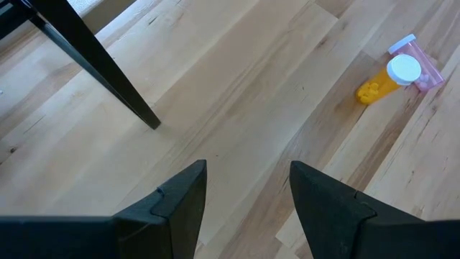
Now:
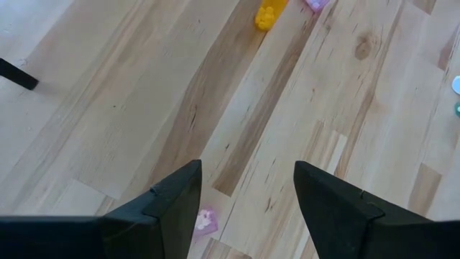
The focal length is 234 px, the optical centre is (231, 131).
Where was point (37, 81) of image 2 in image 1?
[159, 122]
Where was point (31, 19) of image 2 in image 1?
[166, 71]
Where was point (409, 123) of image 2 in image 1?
out of view
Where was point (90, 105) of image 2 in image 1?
[197, 150]
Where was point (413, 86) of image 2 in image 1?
out of view
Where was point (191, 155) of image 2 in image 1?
[279, 217]
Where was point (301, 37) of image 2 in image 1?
[403, 114]
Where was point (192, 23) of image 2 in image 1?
[296, 89]
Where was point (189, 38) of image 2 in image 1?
[292, 102]
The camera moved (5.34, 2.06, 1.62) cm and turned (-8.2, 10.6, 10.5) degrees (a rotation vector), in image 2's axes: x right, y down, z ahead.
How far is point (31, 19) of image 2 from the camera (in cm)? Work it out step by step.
Same point in image 1: (166, 71)
Lens distortion: small
With the camera's turn undone = (166, 71) rotated by (8.2, -10.6, -10.5) degrees = (97, 46)
Parallax in x = 97 - 31 = 66 px
Pixels from centre = 97 - 231 = -134 px
Depth = (focal length * move right - pixels from centre * move ahead) / parallax = (234 * 5.34 - (-134) * 1.62) / 66 = (1249.56 - (-217.08)) / 66 = 1466.64 / 66 = 22.2 cm
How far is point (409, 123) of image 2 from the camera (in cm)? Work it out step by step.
Same point in image 1: out of view, so can't triangulate
Depth by eye: about 27.7 cm
